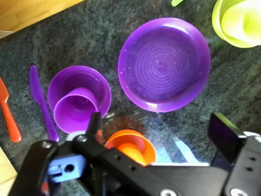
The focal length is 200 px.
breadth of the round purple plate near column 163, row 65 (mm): 186
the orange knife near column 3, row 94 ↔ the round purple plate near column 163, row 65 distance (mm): 337
